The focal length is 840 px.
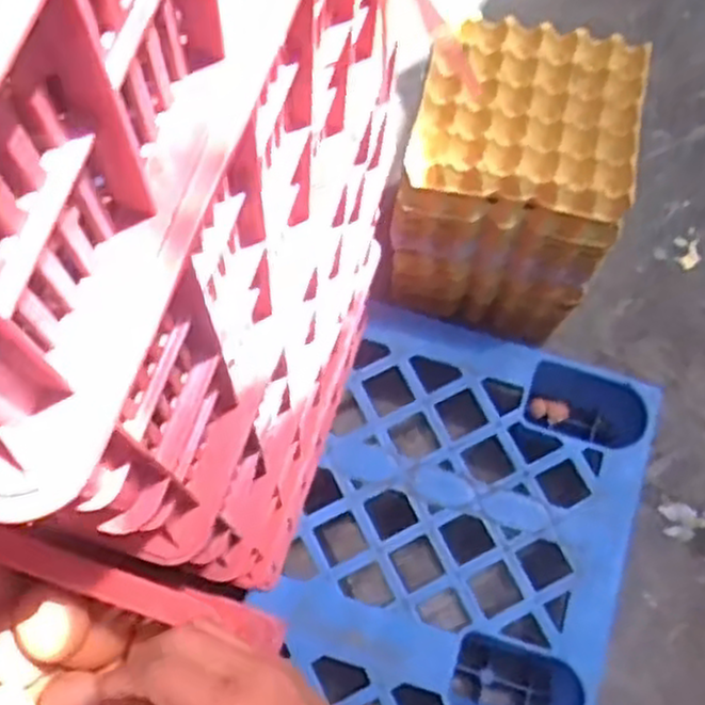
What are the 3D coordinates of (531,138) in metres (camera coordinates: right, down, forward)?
(0.237, -0.283, 1.108)

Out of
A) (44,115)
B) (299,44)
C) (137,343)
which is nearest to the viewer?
(44,115)

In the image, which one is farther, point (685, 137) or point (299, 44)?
point (685, 137)

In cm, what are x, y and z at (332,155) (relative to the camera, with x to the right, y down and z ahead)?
(-1.4, -13.6, 57.9)

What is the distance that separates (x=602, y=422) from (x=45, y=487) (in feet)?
4.146

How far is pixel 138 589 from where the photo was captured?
47.0 cm

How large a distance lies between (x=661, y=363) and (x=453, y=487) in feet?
1.628

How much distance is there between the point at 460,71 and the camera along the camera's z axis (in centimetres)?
115.0

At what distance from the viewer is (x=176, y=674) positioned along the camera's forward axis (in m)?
0.383

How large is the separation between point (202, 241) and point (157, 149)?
0.083 meters

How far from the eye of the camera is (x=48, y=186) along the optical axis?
211mm

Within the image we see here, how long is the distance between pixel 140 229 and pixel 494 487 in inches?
42.55

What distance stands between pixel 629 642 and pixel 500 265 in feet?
2.033

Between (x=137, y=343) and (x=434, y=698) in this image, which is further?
(x=434, y=698)

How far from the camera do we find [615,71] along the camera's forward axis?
1.149 m

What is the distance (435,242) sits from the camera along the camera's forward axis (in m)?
1.219

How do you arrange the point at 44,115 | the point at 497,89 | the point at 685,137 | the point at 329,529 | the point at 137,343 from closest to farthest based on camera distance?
the point at 44,115, the point at 137,343, the point at 497,89, the point at 329,529, the point at 685,137

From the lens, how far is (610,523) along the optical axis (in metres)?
1.283

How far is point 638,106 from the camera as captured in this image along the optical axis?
3.721 ft

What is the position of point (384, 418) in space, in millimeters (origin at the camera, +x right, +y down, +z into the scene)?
(51, 105, 1327)

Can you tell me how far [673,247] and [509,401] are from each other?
0.570 metres

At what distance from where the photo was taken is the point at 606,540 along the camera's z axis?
127.5 centimetres

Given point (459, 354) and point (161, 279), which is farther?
point (459, 354)
